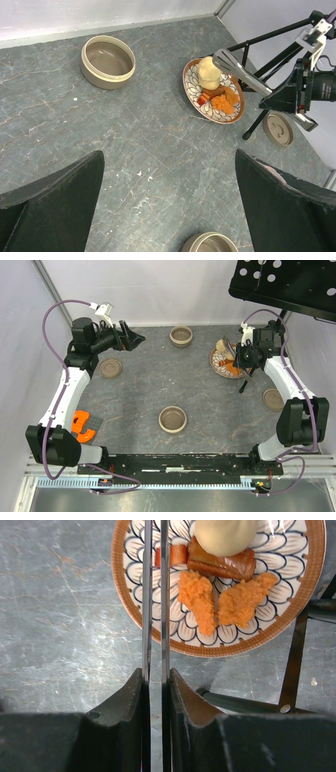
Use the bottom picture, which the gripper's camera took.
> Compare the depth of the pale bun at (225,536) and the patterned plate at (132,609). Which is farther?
patterned plate
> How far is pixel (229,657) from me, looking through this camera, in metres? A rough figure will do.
0.28
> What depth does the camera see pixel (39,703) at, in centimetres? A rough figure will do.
32
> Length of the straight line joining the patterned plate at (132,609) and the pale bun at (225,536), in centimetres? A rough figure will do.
12
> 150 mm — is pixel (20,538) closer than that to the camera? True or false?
false
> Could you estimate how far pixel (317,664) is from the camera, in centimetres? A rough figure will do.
27
